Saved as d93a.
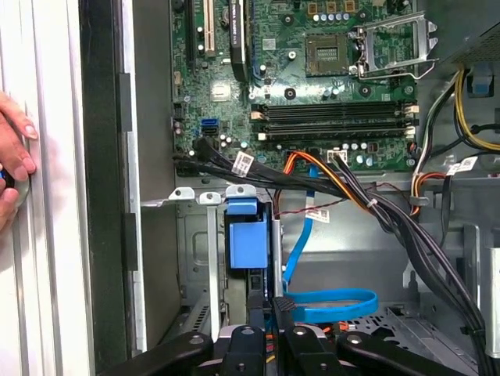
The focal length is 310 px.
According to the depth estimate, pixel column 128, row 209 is 17 centimeters from the camera.
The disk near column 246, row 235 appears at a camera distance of 18 centimeters.
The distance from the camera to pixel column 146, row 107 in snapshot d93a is 22 centimeters.
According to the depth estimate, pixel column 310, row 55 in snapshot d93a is 31 centimeters from the camera.
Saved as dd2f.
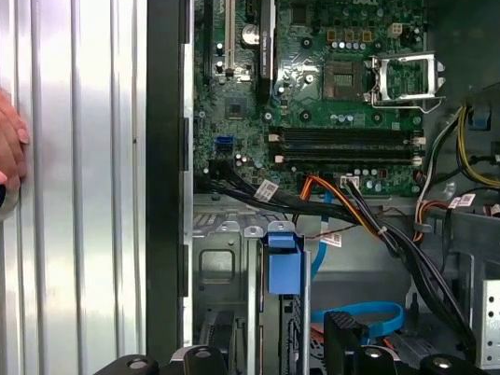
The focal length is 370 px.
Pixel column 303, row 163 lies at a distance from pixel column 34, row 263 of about 30 centimeters.
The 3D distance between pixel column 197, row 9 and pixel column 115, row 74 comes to 11 centimeters.
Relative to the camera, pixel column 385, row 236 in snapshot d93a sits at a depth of 33 centimeters.
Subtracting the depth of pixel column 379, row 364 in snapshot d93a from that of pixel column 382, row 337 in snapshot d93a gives 18 centimeters.
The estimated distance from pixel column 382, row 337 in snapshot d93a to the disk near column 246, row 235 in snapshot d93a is 19 centimeters.
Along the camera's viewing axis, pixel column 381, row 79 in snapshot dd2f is 37 centimeters out.
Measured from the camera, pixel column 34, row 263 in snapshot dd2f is 39 centimeters away.
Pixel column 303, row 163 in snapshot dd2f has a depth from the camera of 38 centimeters.
